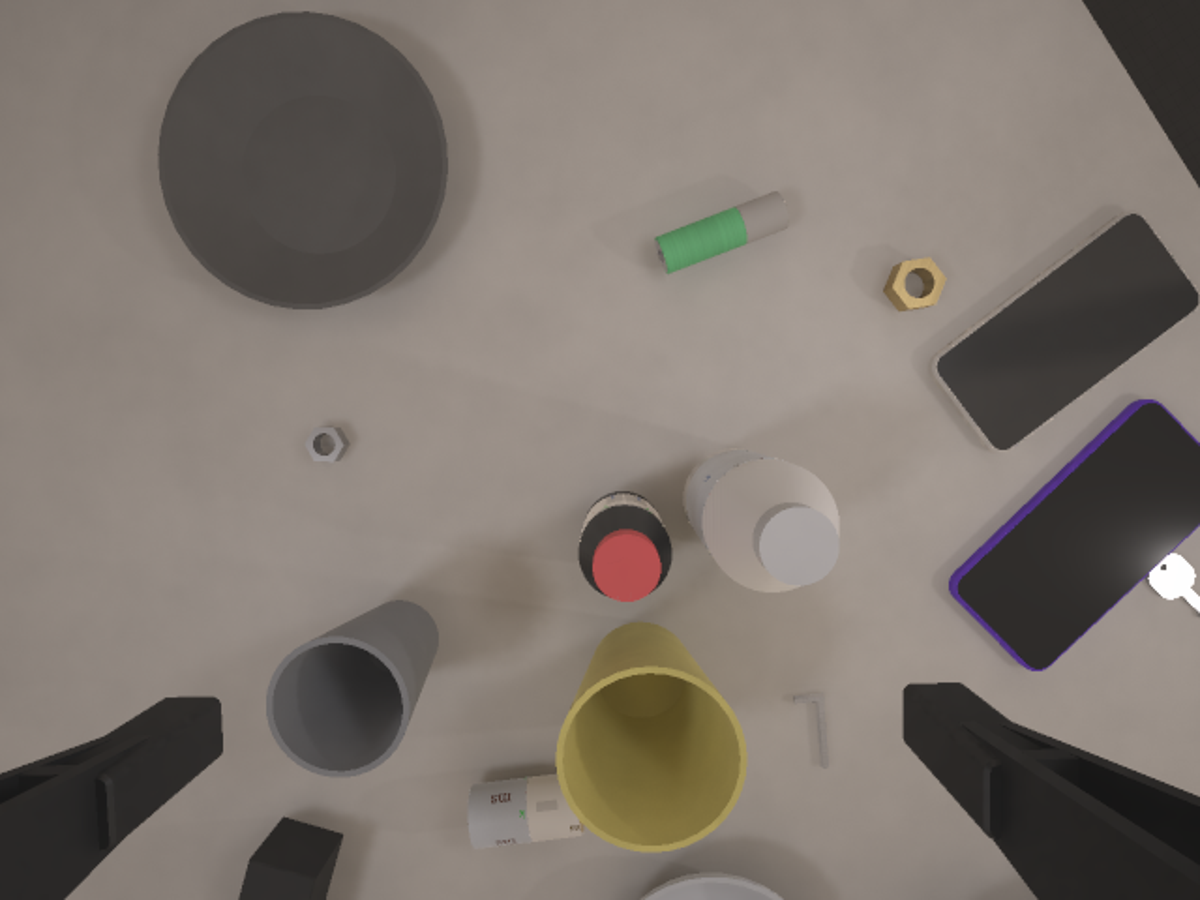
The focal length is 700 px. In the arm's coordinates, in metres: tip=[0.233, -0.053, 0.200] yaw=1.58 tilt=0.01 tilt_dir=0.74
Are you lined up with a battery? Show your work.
Battery: at (722, 231)
Going straight down, the gripper lands at: (596, 491)
Error right in the image ≈ 0.072 m
Error up in the image ≈ 0.139 m
Image right, in the arm's axes = (cos(yaw), sin(yaw)) = (cos(1.58), sin(1.58)) = (-0.009, 1.000)
Image up, in the arm's axes = (-sin(yaw), cos(yaw)) = (-1.000, -0.009)
Move = error right · image right + error up · image up = 0.072 · (-0.009, 1.000) + 0.139 · (-1.000, -0.009) = (-0.140, 0.071) m
New position = tip + move = (0.233, -0.053) + (-0.140, 0.071) = (0.093, 0.018) m
Distance to move = √((-0.140)² + 0.071²) = 0.157 m
Lined up (within 0.02 m)? 0.157 ≥ 0.02, so no
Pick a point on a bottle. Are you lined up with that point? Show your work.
Bottle: at (625, 546)
Going straight down, the gripper lands at: (596, 491)
Error right in the image ≈ 0.014 m
Error up in the image ≈ -0.013 m
Image right, in the arm's axes = (cos(yaw), sin(yaw)) = (cos(1.58), sin(1.58)) = (-0.009, 1.000)
Image up, in the arm's axes = (-sin(yaw), cos(yaw)) = (-1.000, -0.009)
Move = error right · image right + error up · image up = 0.014 · (-0.009, 1.000) + (-0.013) · (-1.000, -0.009) = (0.013, 0.014) m
New position = tip + move = (0.233, -0.053) + (0.013, 0.014) = (0.246, -0.039) m
Distance to move = √(0.013² + 0.014²) = 0.019 m
Lined up (within 0.02 m)? 0.019 < 0.02, so yes
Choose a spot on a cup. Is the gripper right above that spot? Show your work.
Cup: at (649, 745)
Going straight down, the gripper lands at: (596, 491)
Error right in the image ≈ 0.025 m
Error up in the image ≈ -0.135 m
Image right, in the arm's axes = (cos(yaw), sin(yaw)) = (cos(1.58), sin(1.58)) = (-0.009, 1.000)
Image up, in the arm's axes = (-sin(yaw), cos(yaw)) = (-1.000, -0.009)
Move = error right · image right + error up · image up = 0.025 · (-0.009, 1.000) + (-0.135) · (-1.000, -0.009) = (0.135, 0.026) m
New position = tip + move = (0.233, -0.053) + (0.135, 0.026) = (0.368, -0.027) m
Distance to move = √(0.135² + 0.026²) = 0.137 m
Lined up (within 0.02 m)? 0.137 ≥ 0.02, so no
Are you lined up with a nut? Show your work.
Nut: at (317, 449)
Going straight down, the gripper lands at: (596, 491)
Error right in the image ≈ -0.158 m
Error up in the image ≈ 0.030 m
Image right, in the arm's axes = (cos(yaw), sin(yaw)) = (cos(1.58), sin(1.58)) = (-0.009, 1.000)
Image up, in the arm's axes = (-sin(yaw), cos(yaw)) = (-1.000, -0.009)
Move = error right · image right + error up · image up = -0.158 · (-0.009, 1.000) + 0.030 · (-1.000, -0.009) = (-0.029, -0.158) m
New position = tip + move = (0.233, -0.053) + (-0.029, -0.158) = (0.204, -0.211) m
Distance to move = √((-0.029)² + (-0.158)²) = 0.161 m
Lined up (within 0.02 m)? 0.161 ≥ 0.02, so no
